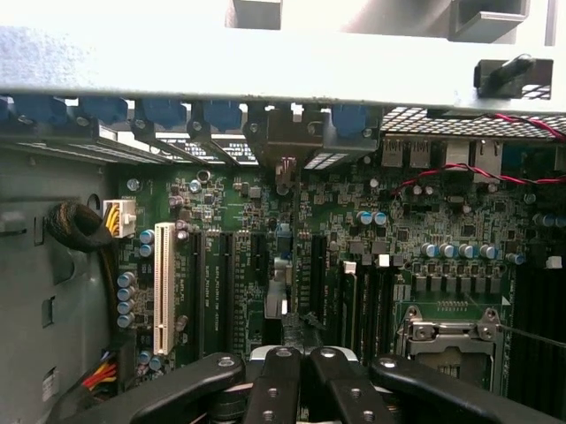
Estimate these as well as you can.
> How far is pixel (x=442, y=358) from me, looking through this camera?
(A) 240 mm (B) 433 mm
A
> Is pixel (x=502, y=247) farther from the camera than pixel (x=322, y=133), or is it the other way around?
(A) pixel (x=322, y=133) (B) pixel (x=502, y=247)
B
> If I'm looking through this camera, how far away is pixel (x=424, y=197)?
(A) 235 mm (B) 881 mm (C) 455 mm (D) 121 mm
A
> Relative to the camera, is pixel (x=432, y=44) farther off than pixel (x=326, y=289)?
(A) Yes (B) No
B
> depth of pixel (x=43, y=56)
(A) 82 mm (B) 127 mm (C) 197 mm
A
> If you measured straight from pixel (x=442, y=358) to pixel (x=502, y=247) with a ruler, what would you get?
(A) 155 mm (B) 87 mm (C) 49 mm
B
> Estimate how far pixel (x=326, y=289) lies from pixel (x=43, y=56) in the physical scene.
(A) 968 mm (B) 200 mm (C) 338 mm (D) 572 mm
B
